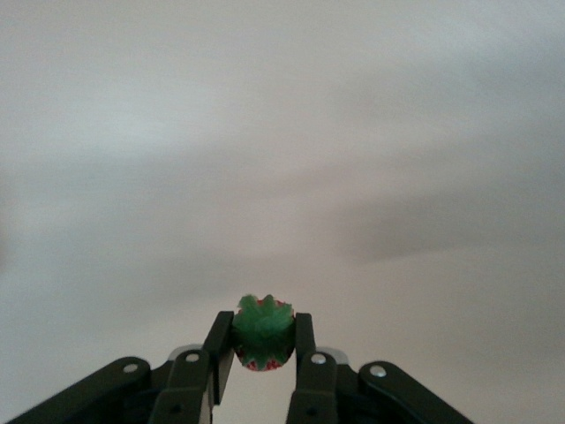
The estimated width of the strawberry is 2.7 cm.
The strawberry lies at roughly 14.0 cm from the camera.
